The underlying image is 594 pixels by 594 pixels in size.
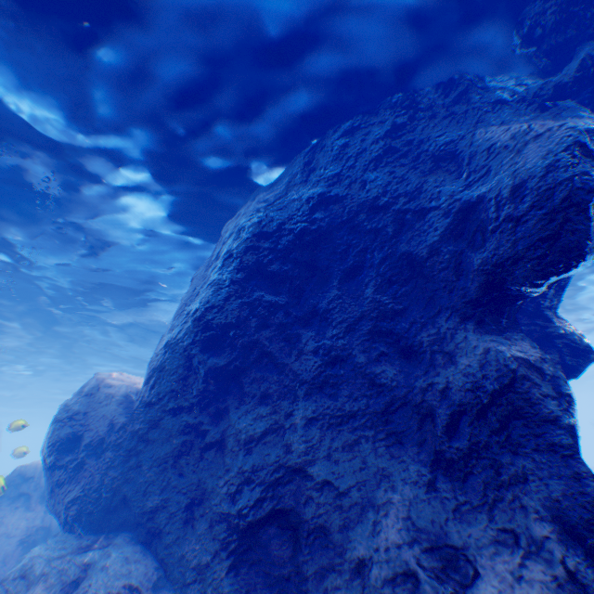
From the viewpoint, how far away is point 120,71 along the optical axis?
563 cm

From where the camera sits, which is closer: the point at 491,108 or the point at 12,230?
the point at 491,108

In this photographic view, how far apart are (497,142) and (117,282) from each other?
1309cm

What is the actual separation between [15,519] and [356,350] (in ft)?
41.0

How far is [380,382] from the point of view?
17.1 feet

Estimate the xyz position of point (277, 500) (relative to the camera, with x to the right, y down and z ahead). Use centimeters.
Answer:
(-32, 327, 477)

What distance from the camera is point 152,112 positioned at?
6320mm

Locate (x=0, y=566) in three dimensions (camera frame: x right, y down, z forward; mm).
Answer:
(-8713, 7922, 8727)

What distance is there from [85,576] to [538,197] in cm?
999

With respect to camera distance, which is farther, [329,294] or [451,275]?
[329,294]

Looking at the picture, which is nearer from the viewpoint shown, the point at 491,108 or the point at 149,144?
the point at 491,108

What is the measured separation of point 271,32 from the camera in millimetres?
5234

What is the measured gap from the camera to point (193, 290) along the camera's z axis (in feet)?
24.4

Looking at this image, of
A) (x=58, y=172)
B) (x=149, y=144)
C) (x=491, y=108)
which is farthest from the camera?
(x=58, y=172)

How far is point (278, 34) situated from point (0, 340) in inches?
845

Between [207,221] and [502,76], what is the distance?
7.98m

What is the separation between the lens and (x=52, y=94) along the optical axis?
232 inches

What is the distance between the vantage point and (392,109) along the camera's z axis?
627 cm

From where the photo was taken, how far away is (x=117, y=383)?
27.4ft

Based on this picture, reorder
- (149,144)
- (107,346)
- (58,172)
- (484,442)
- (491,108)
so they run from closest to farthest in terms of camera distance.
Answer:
1. (484,442)
2. (491,108)
3. (149,144)
4. (58,172)
5. (107,346)

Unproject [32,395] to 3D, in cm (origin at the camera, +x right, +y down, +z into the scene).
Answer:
(-2703, 1012, 3041)

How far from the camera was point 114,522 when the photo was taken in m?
6.54

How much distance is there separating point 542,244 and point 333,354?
11.9ft
